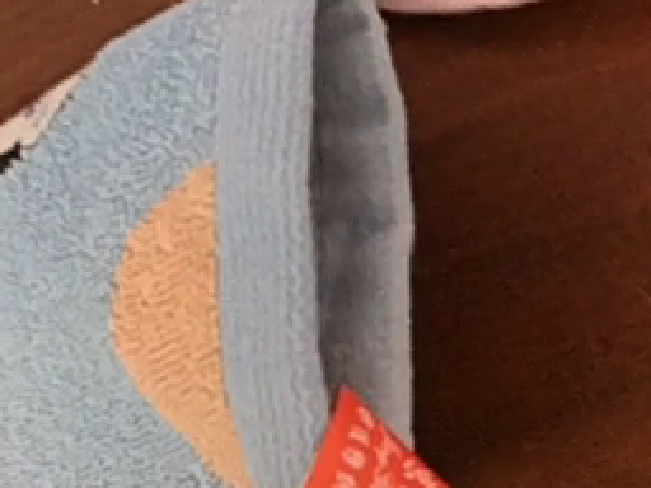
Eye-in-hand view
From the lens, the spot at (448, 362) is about 16 centimetres away.
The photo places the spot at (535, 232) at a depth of 16 centimetres.
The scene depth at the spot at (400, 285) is 15 centimetres.
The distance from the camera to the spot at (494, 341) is 16 centimetres.
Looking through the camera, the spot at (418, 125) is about 17 centimetres away.
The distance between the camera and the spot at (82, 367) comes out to 16 centimetres.
